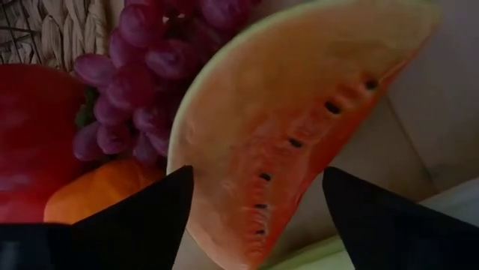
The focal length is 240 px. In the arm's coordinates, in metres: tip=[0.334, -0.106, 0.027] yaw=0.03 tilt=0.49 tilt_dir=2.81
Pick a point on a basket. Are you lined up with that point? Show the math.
Basket: at (54, 30)
Where the gripper would land: (263, 179)
Offset right in the image ≈ -0.170 m
Offset up in the image ≈ 0.086 m
Image right, in the arm's axes = (cos(yaw), sin(yaw)) = (cos(0.03), sin(0.03)) = (1.000, 0.030)
Image up, in the arm's axes = (-sin(yaw), cos(yaw)) = (-0.030, 1.000)
Move = offset right * image right + offset up * image up = -0.170 * (1.000, 0.030) + 0.086 * (-0.030, 1.000) = (-0.173, 0.081) m
New position = tip + move = (0.334, -0.106) + (-0.173, 0.081) = (0.161, -0.025) m
Length of the move = sqrt((-0.173)^2 + 0.081^2) = 0.191 m
Lined up (within 0.02 m)? 0.191 >= 0.02, so no
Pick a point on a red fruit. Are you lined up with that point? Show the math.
Red fruit: at (93, 67)
Where the gripper would land: (263, 179)
Offset right in the image ≈ -0.084 m
Offset up in the image ≈ 0.052 m
Image right, in the arm's axes = (cos(yaw), sin(yaw)) = (cos(0.03), sin(0.03)) = (1.000, 0.030)
Image up, in the arm's axes = (-sin(yaw), cos(yaw)) = (-0.030, 1.000)
Move = offset right * image right + offset up * image up = -0.084 * (1.000, 0.030) + 0.052 * (-0.030, 1.000) = (-0.086, 0.049) m
New position = tip + move = (0.334, -0.106) + (-0.086, 0.049) = (0.248, -0.057) m
Length of the move = sqrt((-0.086)^2 + 0.049^2) = 0.099 m
Lined up (within 0.02 m)? 0.099 >= 0.02, so no
